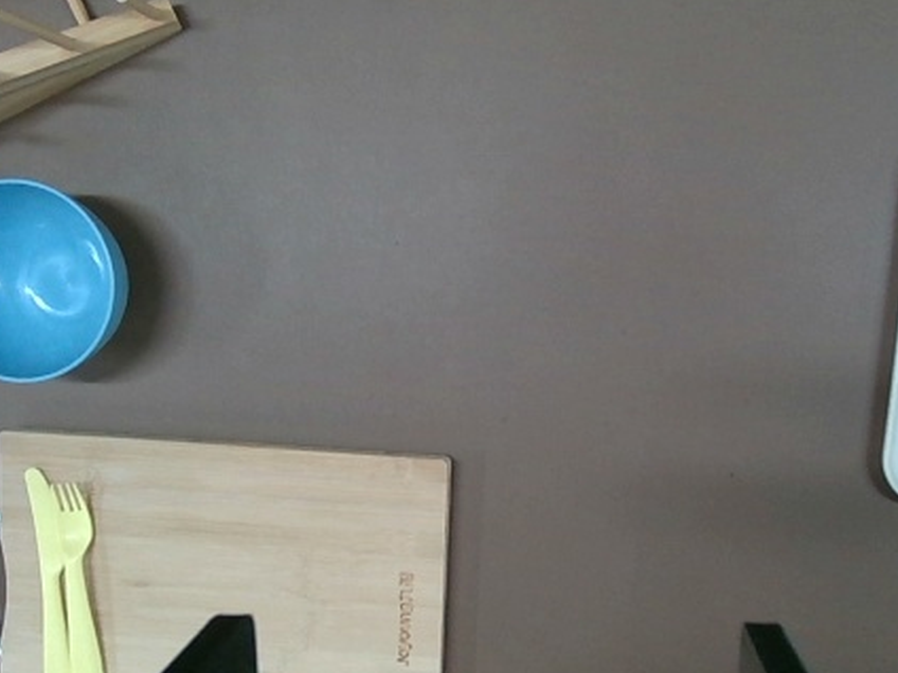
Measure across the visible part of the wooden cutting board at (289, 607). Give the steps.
Physical span ≈ 32.5 cm
Edge pixels: (6, 589), (443, 617)
Span in pixels = √((443 − 6)² + (617 − 589)²) = 438 px
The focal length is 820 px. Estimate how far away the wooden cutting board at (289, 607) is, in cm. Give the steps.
Depth = focal length × physical span ÷ span in pixels = 820 × 32.5 ÷ 438 = 60.8 cm
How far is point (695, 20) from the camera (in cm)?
56.6
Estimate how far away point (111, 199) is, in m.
0.588
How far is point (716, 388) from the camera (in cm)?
58.5
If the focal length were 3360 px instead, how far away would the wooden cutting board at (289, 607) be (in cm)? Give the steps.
Depth = focal length × physical span ÷ span in pixels = 3360 × 32.5 ÷ 438 = 249.3 cm
